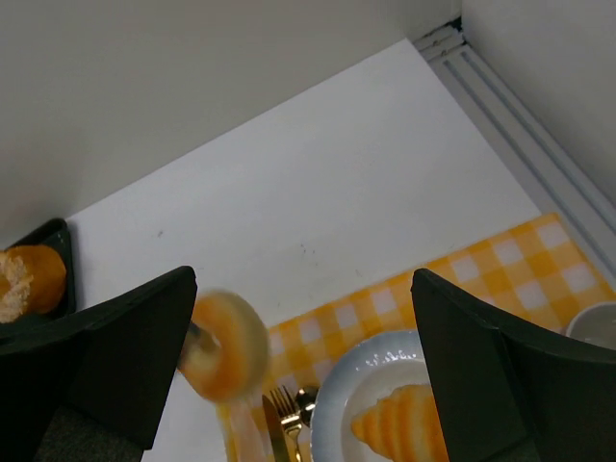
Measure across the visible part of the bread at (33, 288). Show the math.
Actual size ~ 10.7 cm
Edge pixels: (33, 245), (33, 312)
Apparent size = 312 - 245 = 67 px
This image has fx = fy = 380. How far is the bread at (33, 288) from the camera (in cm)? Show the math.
Distance from the camera = focal length * actual size / apparent size = 380 * 10.7 / 67 = 60.7 cm
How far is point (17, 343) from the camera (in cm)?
7.6
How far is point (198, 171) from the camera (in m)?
0.67
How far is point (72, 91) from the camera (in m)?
0.54
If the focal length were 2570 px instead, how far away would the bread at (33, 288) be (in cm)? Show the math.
Distance from the camera = focal length * actual size / apparent size = 2570 * 10.7 / 67 = 410.4 cm
